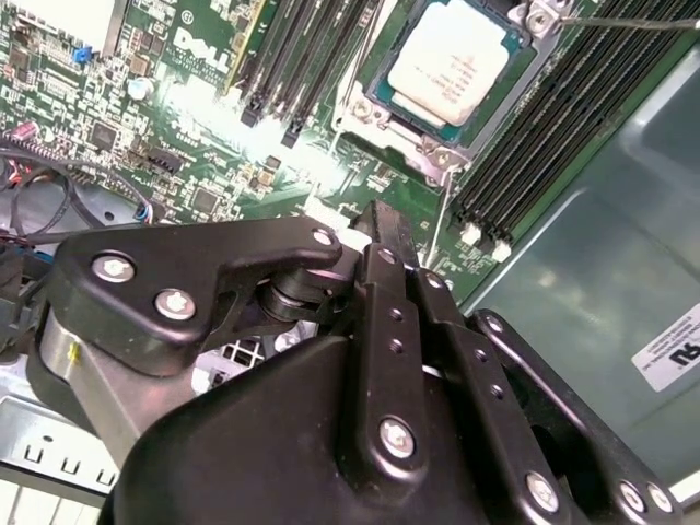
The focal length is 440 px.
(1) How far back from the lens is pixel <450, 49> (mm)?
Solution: 190mm
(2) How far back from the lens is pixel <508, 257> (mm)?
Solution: 252mm
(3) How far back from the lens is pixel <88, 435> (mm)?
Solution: 218mm
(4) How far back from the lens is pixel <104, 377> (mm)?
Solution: 68mm
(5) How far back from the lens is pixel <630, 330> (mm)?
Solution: 161mm
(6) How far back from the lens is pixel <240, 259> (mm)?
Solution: 93mm
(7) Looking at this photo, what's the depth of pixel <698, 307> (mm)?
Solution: 142mm
